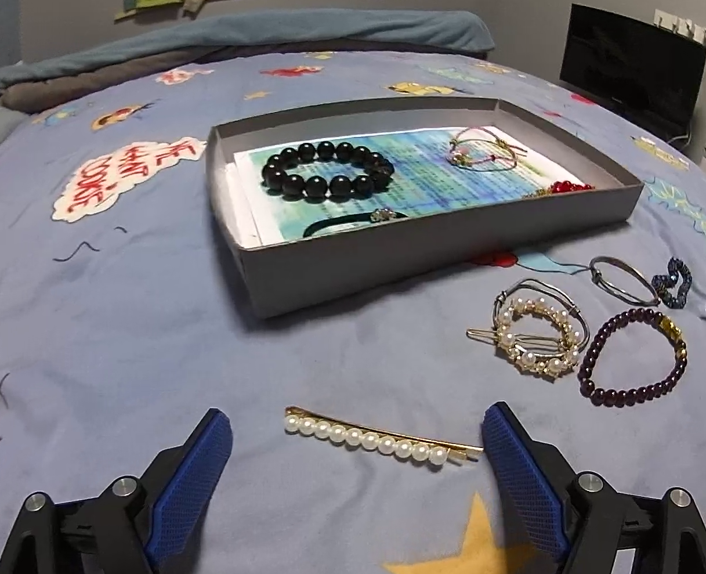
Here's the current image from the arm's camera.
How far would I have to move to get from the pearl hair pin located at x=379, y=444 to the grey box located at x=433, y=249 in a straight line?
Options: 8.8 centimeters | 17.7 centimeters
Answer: 8.8 centimeters
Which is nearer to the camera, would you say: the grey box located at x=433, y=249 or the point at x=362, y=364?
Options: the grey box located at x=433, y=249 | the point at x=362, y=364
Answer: the point at x=362, y=364
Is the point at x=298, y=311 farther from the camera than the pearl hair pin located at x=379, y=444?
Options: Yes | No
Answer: Yes
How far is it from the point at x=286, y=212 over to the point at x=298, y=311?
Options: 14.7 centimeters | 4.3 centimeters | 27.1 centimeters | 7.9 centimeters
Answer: 7.9 centimeters
